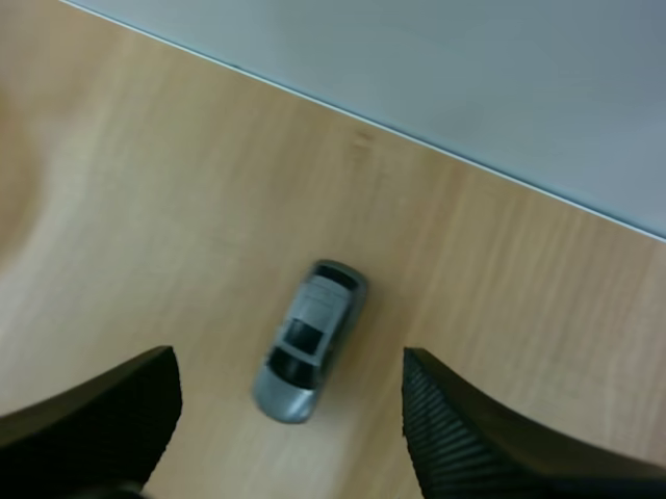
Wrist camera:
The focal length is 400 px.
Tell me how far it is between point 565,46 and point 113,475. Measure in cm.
18.5 centimeters.
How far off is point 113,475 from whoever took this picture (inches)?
3.3 inches.
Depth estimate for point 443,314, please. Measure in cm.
16.8 centimeters.
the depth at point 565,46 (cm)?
14.2 centimeters.
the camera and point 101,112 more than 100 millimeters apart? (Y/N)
Y.
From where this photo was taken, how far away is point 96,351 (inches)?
7.2 inches.
